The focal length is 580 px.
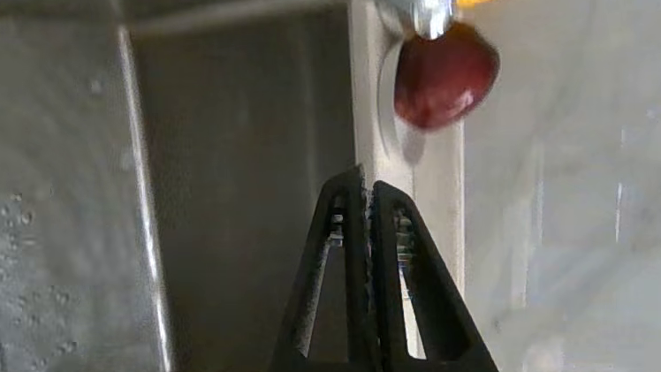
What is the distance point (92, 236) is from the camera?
0.466m

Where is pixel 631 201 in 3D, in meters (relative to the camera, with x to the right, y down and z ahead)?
(0.274, 0.015, 0.534)

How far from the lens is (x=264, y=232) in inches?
19.55

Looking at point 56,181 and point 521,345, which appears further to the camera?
point 521,345

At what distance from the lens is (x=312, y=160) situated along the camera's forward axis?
478 millimetres

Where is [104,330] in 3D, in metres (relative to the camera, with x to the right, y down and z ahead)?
(-0.193, 0.123, 0.474)

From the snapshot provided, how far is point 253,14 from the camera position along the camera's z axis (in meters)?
0.470

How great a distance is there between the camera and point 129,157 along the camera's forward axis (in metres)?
0.506

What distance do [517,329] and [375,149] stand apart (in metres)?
0.268

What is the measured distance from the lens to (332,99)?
1.531 ft

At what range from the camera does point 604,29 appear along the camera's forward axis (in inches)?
20.60

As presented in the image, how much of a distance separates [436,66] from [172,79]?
223mm

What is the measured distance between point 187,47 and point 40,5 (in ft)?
0.410

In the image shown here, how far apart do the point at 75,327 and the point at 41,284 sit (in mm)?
50

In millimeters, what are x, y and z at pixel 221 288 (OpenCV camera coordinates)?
(-100, 94, 514)

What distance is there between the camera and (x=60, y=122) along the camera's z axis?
0.437m

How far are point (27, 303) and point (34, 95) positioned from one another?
0.153 meters

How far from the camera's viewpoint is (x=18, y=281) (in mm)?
400

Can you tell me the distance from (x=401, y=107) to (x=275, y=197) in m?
0.130
